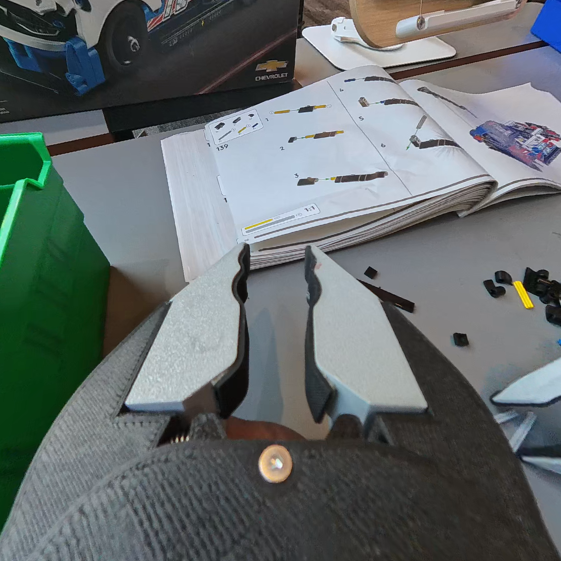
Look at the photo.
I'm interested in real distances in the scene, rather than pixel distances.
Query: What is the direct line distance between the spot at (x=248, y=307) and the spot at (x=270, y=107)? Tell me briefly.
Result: approx 0.228 meters
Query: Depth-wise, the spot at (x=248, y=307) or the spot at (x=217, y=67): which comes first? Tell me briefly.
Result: The spot at (x=248, y=307), by the look of it.
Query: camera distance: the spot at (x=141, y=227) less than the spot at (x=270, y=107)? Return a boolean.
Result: True
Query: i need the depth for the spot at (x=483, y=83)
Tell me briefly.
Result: Approximately 0.402 meters.
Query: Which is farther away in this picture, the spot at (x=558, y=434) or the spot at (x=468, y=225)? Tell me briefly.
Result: Looks like the spot at (x=468, y=225).
